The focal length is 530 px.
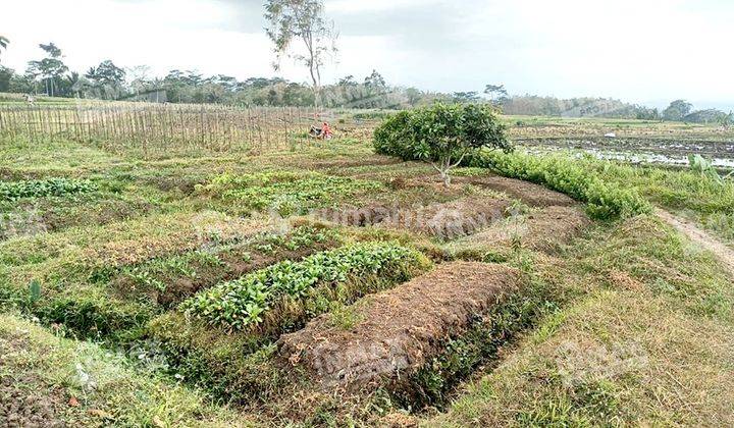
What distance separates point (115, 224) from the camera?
9.61 m

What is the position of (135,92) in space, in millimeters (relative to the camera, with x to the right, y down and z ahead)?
(-26536, -13939, 60219)

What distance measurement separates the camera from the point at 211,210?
11234 millimetres

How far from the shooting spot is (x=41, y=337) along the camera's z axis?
16.5ft

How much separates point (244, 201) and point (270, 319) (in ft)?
20.9

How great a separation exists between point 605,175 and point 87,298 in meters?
15.6

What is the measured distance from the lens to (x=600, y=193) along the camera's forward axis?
13.0m

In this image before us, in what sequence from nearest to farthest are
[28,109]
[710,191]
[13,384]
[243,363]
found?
[13,384]
[243,363]
[710,191]
[28,109]

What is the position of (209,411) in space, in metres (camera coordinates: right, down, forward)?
(-1.37, 1.71, 4.57)

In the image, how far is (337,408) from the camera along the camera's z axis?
4.67m

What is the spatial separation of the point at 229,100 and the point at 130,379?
5306 cm

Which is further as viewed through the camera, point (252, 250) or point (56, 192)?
point (56, 192)

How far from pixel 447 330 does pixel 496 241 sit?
3920 millimetres

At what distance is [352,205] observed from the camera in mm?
11812

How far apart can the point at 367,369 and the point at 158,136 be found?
23.2m

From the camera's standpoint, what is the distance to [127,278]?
7.03 meters

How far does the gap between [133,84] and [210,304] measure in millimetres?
63465

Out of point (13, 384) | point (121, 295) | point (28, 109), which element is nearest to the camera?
point (13, 384)

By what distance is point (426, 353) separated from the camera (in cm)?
561

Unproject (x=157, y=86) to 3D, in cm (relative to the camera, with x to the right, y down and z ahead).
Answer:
(-2353, -1437, 5912)

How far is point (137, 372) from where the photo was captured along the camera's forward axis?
5.16 metres

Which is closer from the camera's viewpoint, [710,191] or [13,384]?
[13,384]

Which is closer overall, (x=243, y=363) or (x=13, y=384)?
(x=13, y=384)
